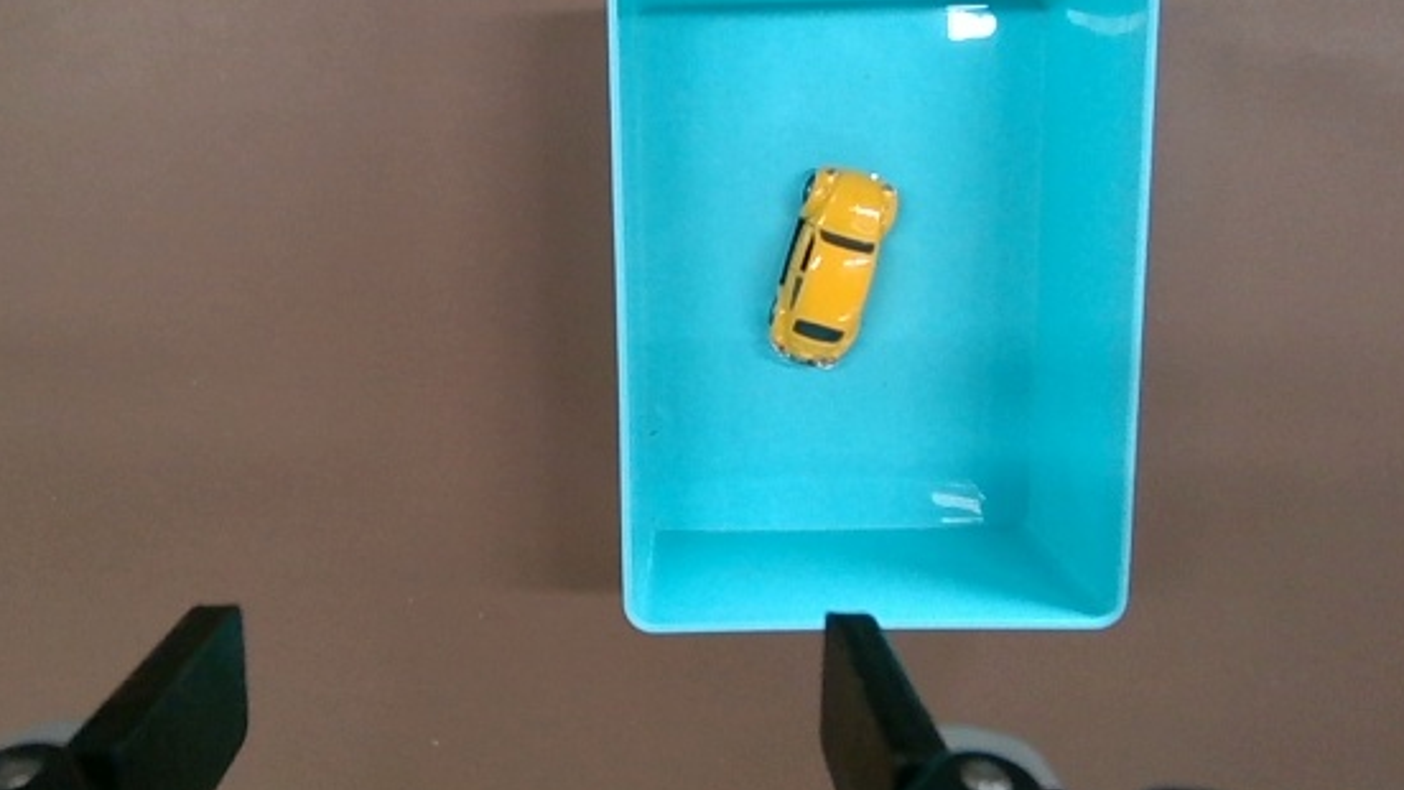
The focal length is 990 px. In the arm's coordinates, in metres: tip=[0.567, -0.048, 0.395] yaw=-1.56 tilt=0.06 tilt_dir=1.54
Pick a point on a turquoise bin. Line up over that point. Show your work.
Turquoise bin: at (625, 301)
Going straight down, the gripper lands at: (613, 333)
Offset right in the picture: about 0.006 m
Offset up in the picture: about 0.015 m
Picture right, in the arm's axes = (cos(yaw), sin(yaw)) = (cos(-1.56), sin(-1.56)) = (0.011, -1.000)
Picture up, in the arm's axes = (-sin(yaw), cos(yaw)) = (1.000, 0.011)
Move = offset right * picture right + offset up * picture up = 0.006 * (0.011, -1.000) + 0.015 * (1.000, 0.011) = (0.015, -0.006) m
Target = tip + move = (0.567, -0.048) + (0.015, -0.006) = (0.582, -0.054) m
Length of the move = sqrt(0.015^2 + (-0.006)^2) = 0.016 m
Lined up before moving (within 0.02 m)? 0.016 < 0.02, so yes
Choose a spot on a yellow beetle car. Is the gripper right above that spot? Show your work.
Yellow beetle car: at (831, 271)
Going straight down, the gripper lands at: (613, 333)
Offset right in the picture: about 0.111 m
Offset up in the picture: about 0.021 m
Picture right, in the arm's axes = (cos(yaw), sin(yaw)) = (cos(-1.56), sin(-1.56)) = (0.011, -1.000)
Picture up, in the arm's axes = (-sin(yaw), cos(yaw)) = (1.000, 0.011)
Move = offset right * picture right + offset up * picture up = 0.111 * (0.011, -1.000) + 0.021 * (1.000, 0.011) = (0.022, -0.111) m
Target = tip + move = (0.567, -0.048) + (0.022, -0.111) = (0.589, -0.159) m
Length of the move = sqrt(0.022^2 + (-0.111)^2) = 0.113 m
Lined up (within 0.02 m)? 0.113 >= 0.02, so no
